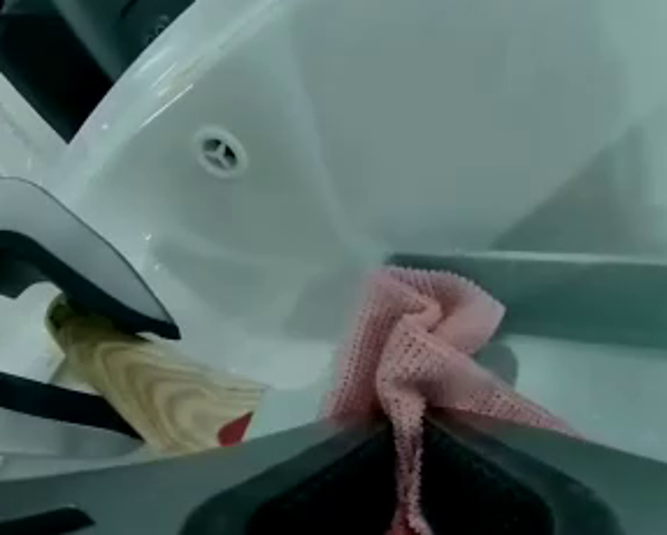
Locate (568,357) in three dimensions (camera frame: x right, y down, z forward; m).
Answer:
(0.084, 0.035, 0.109)

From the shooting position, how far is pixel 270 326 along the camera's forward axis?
227 mm

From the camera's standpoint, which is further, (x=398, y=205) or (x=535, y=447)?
(x=398, y=205)

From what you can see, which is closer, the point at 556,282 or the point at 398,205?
the point at 556,282

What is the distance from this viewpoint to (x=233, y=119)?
0.463ft

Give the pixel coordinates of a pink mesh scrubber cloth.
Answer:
(414, 338)

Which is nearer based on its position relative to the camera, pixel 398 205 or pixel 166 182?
pixel 398 205

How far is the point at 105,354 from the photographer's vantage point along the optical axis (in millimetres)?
139

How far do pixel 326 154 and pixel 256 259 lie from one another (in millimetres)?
84

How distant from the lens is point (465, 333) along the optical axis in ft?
0.35

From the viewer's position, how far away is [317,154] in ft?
0.46

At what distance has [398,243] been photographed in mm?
159

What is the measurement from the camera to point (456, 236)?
14.4cm

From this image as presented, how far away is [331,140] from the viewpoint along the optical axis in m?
0.13

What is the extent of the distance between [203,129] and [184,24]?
11.6 cm

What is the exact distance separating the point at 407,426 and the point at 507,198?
0.299 feet

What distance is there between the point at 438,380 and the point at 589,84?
10.6cm

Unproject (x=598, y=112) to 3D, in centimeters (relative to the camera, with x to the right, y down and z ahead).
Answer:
(8.5, -5.0, 8.7)
